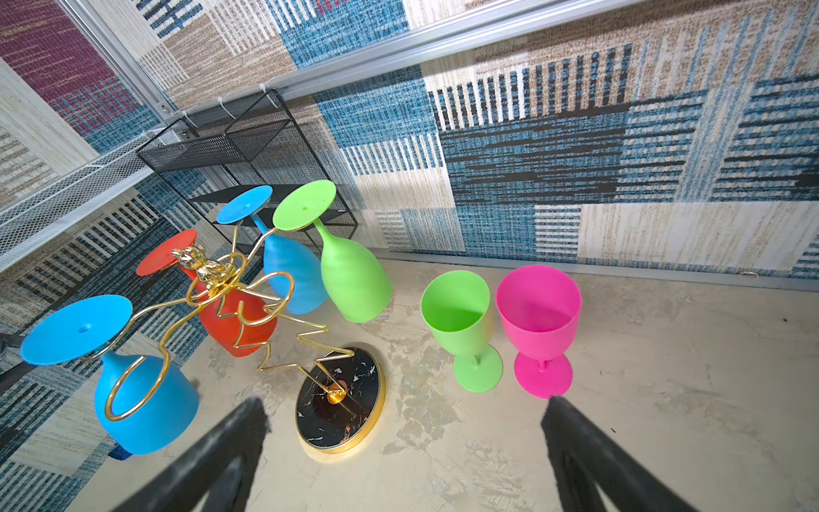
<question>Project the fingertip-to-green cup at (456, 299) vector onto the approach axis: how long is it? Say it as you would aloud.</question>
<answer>Twenty-six centimetres</answer>
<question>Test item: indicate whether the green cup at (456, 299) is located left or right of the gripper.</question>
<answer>Right</answer>
